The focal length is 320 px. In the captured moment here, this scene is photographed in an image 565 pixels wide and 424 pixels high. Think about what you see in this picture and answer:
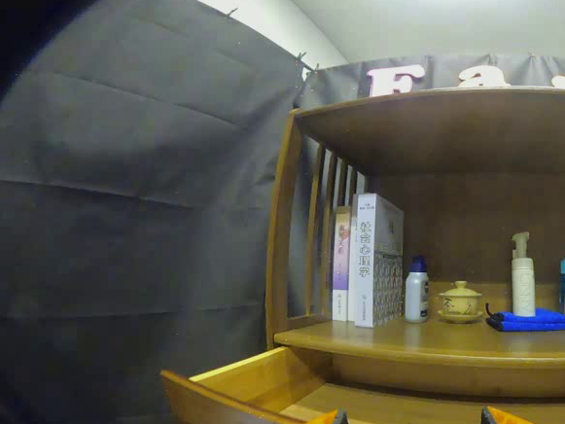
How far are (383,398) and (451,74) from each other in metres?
1.60

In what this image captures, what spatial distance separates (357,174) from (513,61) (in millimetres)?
1298

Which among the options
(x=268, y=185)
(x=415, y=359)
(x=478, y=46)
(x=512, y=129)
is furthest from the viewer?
(x=478, y=46)

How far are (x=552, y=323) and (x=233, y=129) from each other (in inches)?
47.35

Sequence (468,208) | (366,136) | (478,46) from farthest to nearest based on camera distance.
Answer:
(478,46) > (468,208) > (366,136)

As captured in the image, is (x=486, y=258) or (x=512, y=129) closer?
(x=512, y=129)

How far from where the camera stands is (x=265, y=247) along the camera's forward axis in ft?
3.77

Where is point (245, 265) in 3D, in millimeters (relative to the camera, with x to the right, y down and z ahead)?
(-131, 200, 1076)

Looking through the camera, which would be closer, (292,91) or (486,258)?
(486,258)

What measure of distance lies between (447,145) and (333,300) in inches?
15.30

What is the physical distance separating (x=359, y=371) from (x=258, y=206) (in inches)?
33.05

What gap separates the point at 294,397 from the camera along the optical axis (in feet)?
1.26

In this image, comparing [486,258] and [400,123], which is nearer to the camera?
[400,123]

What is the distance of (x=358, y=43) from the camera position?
92.66 inches

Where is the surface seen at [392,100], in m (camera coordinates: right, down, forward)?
(0.137, -0.188, 0.415)

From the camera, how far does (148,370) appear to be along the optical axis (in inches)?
30.51

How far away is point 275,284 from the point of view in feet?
1.42

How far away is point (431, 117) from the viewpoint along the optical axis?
1.420 ft

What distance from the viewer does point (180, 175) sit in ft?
3.28

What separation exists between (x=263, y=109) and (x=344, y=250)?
3.294ft

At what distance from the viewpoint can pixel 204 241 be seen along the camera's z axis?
3.329ft

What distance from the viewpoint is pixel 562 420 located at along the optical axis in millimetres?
182

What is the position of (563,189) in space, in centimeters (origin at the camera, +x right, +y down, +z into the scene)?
(57.1, -9.4, 48.3)
